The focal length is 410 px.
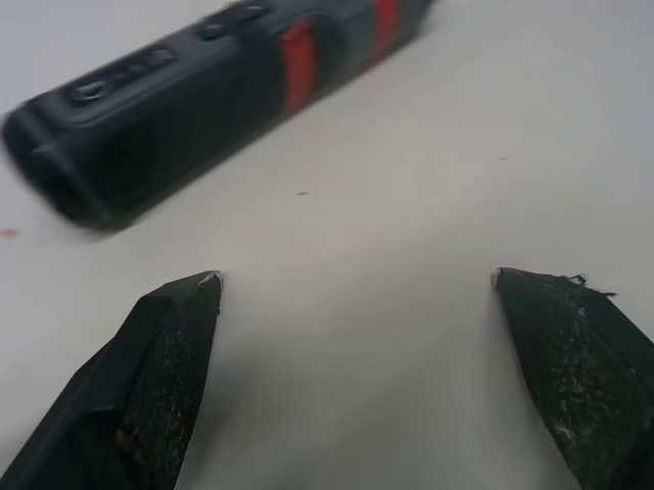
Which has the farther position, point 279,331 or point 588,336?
point 279,331

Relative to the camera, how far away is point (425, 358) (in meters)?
0.098

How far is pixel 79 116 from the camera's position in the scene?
9.7 cm

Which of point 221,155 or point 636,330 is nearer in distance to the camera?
point 636,330

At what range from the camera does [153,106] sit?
0.103 meters

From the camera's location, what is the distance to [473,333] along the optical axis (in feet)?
0.335

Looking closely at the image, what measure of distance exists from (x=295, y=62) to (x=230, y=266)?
0.220 ft

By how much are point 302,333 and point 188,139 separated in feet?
0.208

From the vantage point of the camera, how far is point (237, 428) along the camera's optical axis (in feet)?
0.291

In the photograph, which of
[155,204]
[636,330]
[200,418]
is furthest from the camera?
[155,204]

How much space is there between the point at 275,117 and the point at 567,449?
0.387ft

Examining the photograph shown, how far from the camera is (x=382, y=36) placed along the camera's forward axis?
0.471ft

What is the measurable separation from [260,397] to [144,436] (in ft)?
0.108

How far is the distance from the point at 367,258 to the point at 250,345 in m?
0.039

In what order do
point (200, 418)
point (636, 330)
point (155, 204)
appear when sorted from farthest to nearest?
point (155, 204)
point (200, 418)
point (636, 330)

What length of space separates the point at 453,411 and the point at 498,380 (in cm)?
1.4

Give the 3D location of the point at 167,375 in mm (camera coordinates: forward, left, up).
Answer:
(69, 27, -22)

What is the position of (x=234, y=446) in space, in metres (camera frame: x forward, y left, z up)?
(0.087, 0.020, -0.043)

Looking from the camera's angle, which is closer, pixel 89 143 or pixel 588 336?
pixel 588 336

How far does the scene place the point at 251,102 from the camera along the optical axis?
12.3cm

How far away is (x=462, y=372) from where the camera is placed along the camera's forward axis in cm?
9.7

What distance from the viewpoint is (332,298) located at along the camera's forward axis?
4.20 inches

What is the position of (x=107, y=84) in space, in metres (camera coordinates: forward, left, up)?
(0.101, 0.055, 0.042)
